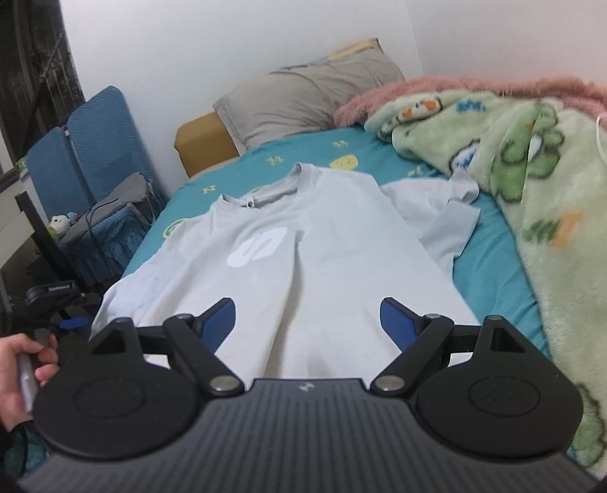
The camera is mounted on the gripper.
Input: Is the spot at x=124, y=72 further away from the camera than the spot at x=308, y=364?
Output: yes
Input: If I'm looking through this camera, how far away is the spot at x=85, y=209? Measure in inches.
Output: 43.1 inches
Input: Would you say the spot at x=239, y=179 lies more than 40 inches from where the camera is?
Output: no
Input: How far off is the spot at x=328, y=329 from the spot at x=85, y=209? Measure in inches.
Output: 56.7 inches
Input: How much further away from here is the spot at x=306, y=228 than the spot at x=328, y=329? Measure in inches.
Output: 6.0 inches
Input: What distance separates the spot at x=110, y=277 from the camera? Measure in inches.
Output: 35.9 inches
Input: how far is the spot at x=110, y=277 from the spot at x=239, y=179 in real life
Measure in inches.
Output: 27.8 inches
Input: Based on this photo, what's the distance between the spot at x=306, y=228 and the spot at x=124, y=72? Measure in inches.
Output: 46.8 inches
